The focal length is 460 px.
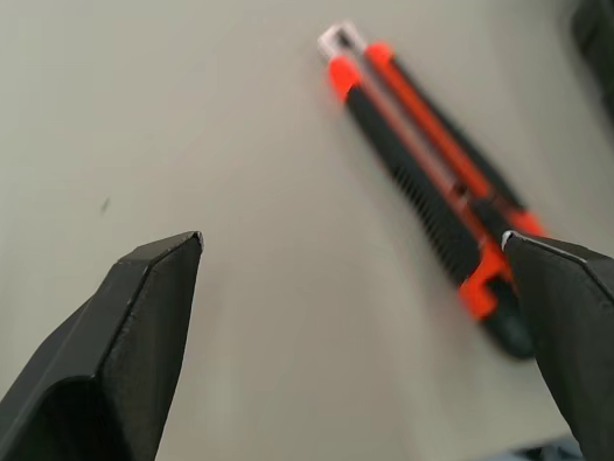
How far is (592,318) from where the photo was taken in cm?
7.1

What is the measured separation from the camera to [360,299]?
15.9 cm

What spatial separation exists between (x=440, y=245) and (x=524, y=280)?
65 millimetres

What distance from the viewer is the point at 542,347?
86mm

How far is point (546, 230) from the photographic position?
17.5 cm

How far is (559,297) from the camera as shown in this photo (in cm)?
8.1

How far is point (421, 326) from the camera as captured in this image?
158 millimetres

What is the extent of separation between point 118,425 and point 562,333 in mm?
73

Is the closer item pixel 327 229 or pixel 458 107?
pixel 327 229

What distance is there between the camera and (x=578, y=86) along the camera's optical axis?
202mm

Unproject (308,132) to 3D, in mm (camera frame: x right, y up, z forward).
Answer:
(1, 40, 187)

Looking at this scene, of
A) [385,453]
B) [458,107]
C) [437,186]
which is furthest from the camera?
[458,107]

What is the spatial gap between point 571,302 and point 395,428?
0.087 meters

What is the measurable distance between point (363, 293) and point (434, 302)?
25mm

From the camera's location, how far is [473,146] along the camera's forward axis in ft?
0.579

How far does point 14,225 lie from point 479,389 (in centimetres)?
17.1

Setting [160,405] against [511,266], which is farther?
[511,266]

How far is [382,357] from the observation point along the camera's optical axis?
0.153 metres

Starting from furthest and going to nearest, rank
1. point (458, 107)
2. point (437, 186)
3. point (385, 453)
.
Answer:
point (458, 107) > point (437, 186) > point (385, 453)

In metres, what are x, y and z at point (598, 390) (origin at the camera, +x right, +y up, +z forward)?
(0.044, -0.025, 0.069)

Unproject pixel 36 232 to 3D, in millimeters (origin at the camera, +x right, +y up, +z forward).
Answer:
(-96, -1, 166)

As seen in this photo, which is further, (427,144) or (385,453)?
(427,144)

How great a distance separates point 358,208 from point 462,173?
0.040m
